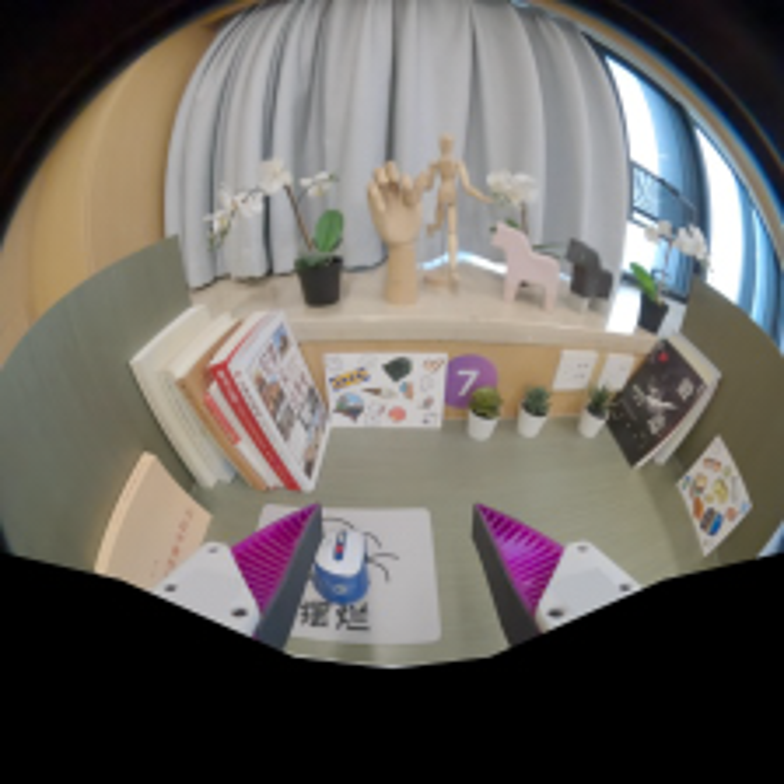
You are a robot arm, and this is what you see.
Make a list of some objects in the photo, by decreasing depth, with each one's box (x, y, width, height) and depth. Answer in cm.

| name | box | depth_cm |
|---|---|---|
| sticker sheet | [326, 354, 122, 73] | 54.4 |
| purple round sign | [444, 354, 53, 56] | 53.2 |
| small potted plant | [518, 385, 32, 53] | 52.8 |
| small potted plant | [469, 385, 35, 56] | 52.0 |
| small potted plant | [578, 385, 34, 53] | 51.9 |
| pink horse figurine | [494, 220, 66, 92] | 49.1 |
| white orchid plant | [486, 172, 53, 59] | 45.9 |
| wooden mannequin figure | [416, 136, 78, 148] | 45.8 |
| wooden hand model | [368, 161, 56, 143] | 41.8 |
| book | [210, 312, 119, 182] | 38.5 |
| book | [130, 304, 104, 182] | 37.6 |
| book | [203, 382, 81, 108] | 35.3 |
| white orchid plant | [203, 158, 140, 112] | 33.6 |
| book | [164, 315, 102, 175] | 32.5 |
| blue and white computer mouse | [312, 528, 56, 78] | 31.3 |

